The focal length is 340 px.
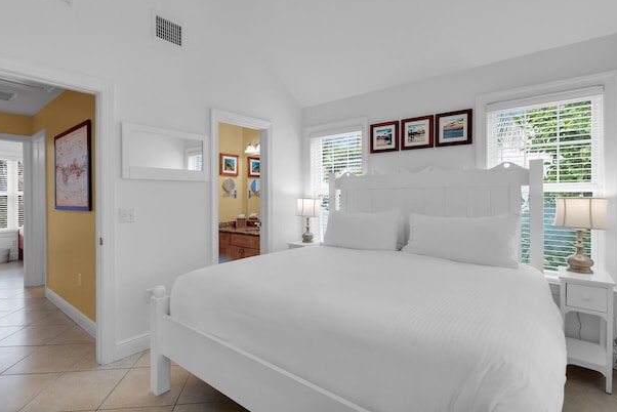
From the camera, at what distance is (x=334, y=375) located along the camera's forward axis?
1.27m

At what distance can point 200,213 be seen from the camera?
3.18 meters

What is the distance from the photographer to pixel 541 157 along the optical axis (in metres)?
2.77

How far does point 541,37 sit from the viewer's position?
2.67m

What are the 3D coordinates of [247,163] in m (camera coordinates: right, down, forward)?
(-1.04, -0.72, 5.76)

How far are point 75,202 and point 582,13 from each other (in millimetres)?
4474

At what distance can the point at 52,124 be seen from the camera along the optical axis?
376 cm

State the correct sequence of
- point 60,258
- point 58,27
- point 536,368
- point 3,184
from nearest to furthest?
point 536,368, point 58,27, point 60,258, point 3,184

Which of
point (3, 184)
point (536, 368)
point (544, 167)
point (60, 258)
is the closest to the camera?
point (536, 368)

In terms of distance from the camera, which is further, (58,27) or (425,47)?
(425,47)

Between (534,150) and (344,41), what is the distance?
196 centimetres

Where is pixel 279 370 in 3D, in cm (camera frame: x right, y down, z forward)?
(-12, 68, 141)

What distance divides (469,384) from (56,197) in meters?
4.20

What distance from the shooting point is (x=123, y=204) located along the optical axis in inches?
103

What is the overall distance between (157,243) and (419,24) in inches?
115

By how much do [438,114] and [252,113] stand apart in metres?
1.91

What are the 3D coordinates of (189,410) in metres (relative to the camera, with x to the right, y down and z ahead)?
(-0.68, 1.17, 1.94)

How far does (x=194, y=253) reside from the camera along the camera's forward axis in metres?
3.15

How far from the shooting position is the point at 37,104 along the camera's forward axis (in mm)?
3862

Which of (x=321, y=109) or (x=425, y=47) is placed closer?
(x=425, y=47)

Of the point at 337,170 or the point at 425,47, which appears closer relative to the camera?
the point at 425,47

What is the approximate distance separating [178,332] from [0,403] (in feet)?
3.94

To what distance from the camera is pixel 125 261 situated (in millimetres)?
2630
